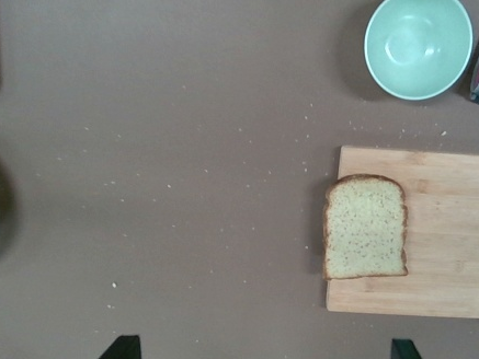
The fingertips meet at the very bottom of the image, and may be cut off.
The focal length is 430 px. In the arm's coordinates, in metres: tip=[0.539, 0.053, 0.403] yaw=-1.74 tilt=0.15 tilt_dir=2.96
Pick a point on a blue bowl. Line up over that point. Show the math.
Blue bowl: pixel (418, 47)
Where the gripper would land: (286, 157)
Error right in the picture ≈ 0.158 m
Error up in the picture ≈ 0.136 m
Picture right, in the arm's axes = (cos(yaw), sin(yaw)) = (cos(-1.74), sin(-1.74)) = (-0.168, -0.986)
Picture up, in the arm's axes = (-sin(yaw), cos(yaw)) = (0.986, -0.168)
Move = error right · picture right + error up · picture up = 0.158 · (-0.168, -0.986) + 0.136 · (0.986, -0.168) = (0.108, -0.179) m
Target = tip + move = (0.539, 0.053) + (0.108, -0.179) = (0.647, -0.126) m
Distance to move = √(0.108² + (-0.179)²) = 0.209 m
Lined up before the move (within 0.02 m)? 0.209 ≥ 0.02, so no
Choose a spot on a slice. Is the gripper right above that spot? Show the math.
Slice: pixel (364, 209)
Where the gripper would land: (286, 157)
Error right in the picture ≈ 0.100 m
Error up in the picture ≈ -0.062 m
Picture right, in the arm's axes = (cos(yaw), sin(yaw)) = (cos(-1.74), sin(-1.74)) = (-0.168, -0.986)
Picture up, in the arm's axes = (-sin(yaw), cos(yaw)) = (0.986, -0.168)
Move = error right · picture right + error up · picture up = 0.100 · (-0.168, -0.986) + (-0.062) · (0.986, -0.168) = (-0.078, -0.088) m
Target = tip + move = (0.539, 0.053) + (-0.078, -0.088) = (0.461, -0.035) m
Distance to move = √((-0.078)² + (-0.088)²) = 0.118 m
Lined up (within 0.02 m)? 0.118 ≥ 0.02, so no
